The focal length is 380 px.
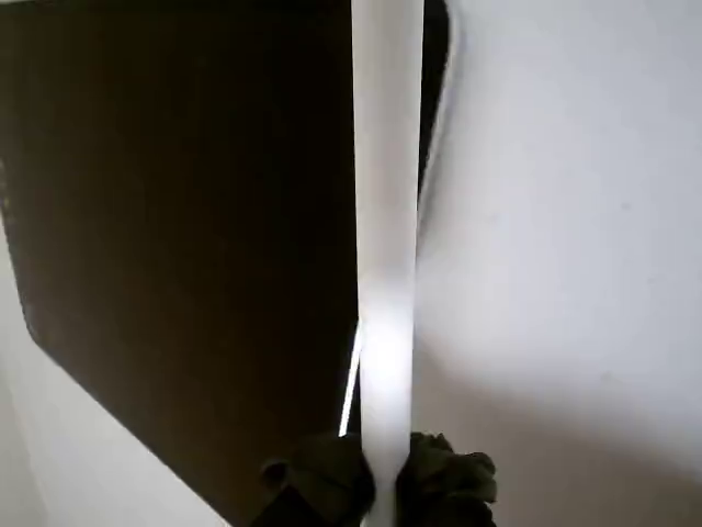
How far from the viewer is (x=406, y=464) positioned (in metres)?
0.088

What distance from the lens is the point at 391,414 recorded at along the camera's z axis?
0.082 metres
